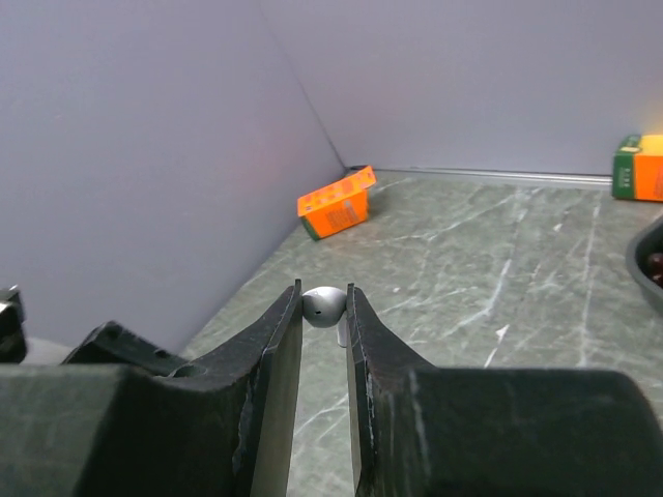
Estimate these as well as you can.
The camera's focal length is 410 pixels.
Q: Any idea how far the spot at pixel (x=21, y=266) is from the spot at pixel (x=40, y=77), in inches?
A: 10.8in
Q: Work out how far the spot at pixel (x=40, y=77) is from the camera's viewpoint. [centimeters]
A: 57.3cm
